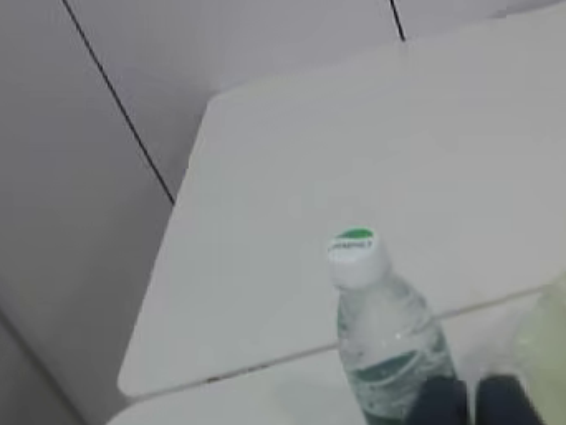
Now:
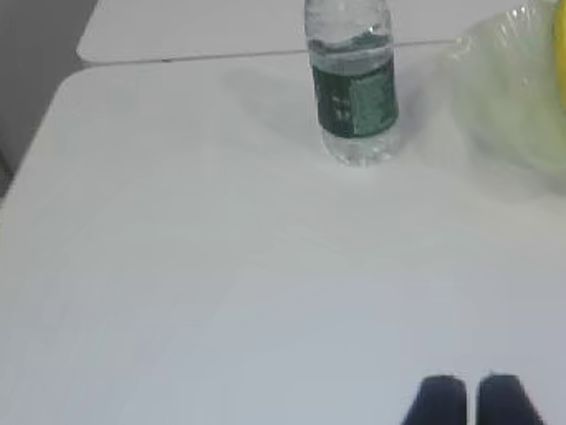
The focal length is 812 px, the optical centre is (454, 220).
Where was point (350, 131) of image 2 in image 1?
out of view
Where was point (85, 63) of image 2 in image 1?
[127, 399]
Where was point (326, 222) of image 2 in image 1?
out of view
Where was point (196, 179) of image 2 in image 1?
out of view
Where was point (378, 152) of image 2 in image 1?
out of view
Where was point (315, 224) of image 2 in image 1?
out of view
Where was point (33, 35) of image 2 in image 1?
[103, 307]
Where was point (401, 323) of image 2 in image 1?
out of view
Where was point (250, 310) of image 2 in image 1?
out of view
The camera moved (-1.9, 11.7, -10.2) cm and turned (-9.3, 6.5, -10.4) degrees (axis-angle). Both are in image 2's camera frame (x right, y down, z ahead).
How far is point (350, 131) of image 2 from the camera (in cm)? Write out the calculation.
Same point in image 1: out of view, so can't triangulate
Depth ≈ 56.9 cm
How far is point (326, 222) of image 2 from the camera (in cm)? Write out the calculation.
Same point in image 1: out of view, so can't triangulate
Depth ≈ 55.3 cm
